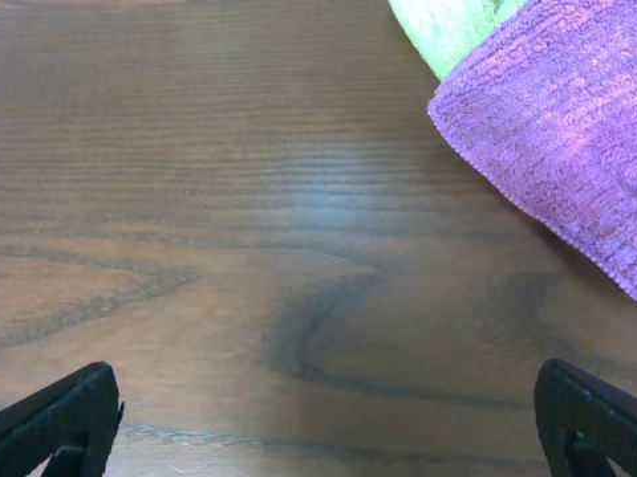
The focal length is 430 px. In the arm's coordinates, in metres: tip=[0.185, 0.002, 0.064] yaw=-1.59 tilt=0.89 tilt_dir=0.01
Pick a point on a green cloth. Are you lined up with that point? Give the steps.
Green cloth: at (450, 27)
Where the gripper would land if lowered vertically: (327, 416)
Offset right in the image: about 0.061 m
Offset up in the image: about 0.175 m
Image right, in the arm's axes = (cos(yaw), sin(yaw)) = (cos(-1.59), sin(-1.59)) = (-0.019, -1.000)
Image up, in the arm's axes = (-sin(yaw), cos(yaw)) = (1.000, -0.019)
Move = offset right * image right + offset up * image up = 0.061 * (-0.019, -1.000) + 0.175 * (1.000, -0.019) = (0.174, -0.064) m
Target = tip + move = (0.185, 0.002) + (0.174, -0.064) = (0.359, -0.062) m
Distance to move = sqrt(0.174^2 + (-0.064)^2) = 0.185 m
Lined up (within 0.02 m)? 0.185 >= 0.02, so no
